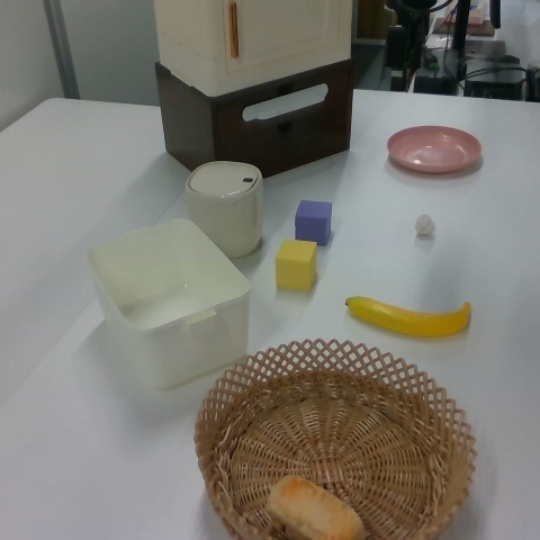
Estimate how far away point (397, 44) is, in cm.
98.3
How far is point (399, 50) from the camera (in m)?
0.985
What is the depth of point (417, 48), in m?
1.088
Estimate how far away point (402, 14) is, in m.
0.987
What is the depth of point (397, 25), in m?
0.996
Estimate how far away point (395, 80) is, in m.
1.031
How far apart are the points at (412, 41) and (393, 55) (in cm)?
3.3
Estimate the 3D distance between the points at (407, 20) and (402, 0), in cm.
3.0
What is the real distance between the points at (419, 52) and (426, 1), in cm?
12.3
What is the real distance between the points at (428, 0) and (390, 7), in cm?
5.2
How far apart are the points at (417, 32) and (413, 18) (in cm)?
2.1
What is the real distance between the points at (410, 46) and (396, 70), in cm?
3.7
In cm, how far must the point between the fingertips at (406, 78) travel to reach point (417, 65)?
4.4
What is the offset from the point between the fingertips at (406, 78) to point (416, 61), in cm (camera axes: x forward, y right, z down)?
2.1, 2.2, -3.3
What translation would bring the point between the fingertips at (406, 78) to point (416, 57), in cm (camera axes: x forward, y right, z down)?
1.8, 2.1, -3.7
